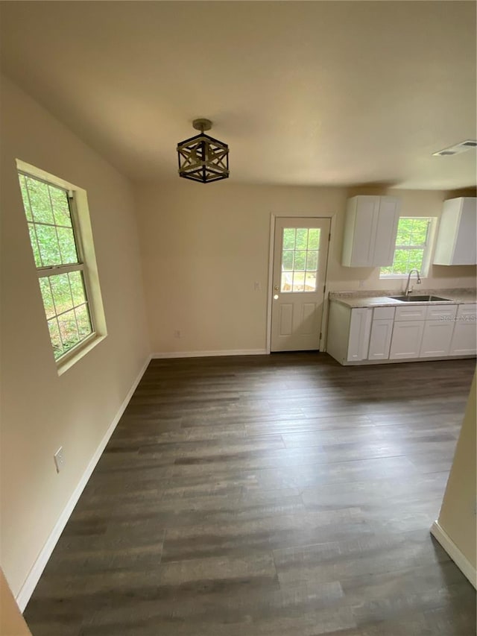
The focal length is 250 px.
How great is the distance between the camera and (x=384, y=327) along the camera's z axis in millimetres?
3471

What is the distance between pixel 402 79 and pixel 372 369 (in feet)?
10.2

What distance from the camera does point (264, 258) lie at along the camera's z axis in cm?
367

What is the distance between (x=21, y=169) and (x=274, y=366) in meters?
3.16

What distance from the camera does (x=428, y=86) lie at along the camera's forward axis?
4.30 ft

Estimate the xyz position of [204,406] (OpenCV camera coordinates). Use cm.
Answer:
(-35, 93, 266)

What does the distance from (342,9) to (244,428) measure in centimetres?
257

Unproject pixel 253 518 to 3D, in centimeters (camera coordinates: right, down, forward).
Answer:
(9, 123, 157)

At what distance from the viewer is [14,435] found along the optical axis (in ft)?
3.93

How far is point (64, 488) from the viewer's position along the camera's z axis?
158 cm

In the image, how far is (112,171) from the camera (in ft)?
8.39

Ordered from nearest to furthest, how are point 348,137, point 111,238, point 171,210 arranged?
1. point 348,137
2. point 111,238
3. point 171,210

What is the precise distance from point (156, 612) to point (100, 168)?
9.92 ft

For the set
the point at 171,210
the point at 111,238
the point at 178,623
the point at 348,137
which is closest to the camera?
the point at 178,623

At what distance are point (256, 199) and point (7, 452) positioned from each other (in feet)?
11.4

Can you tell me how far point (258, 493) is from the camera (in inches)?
67.8

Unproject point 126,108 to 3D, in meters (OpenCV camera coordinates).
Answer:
(-0.67, -1.25, 1.52)

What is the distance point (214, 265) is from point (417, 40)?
283 cm

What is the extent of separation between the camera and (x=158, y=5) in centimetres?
87

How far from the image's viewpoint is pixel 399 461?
1.97m

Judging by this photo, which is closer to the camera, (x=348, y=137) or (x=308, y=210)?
(x=348, y=137)

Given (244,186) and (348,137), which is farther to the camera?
(244,186)

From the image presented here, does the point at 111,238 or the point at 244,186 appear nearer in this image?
the point at 111,238
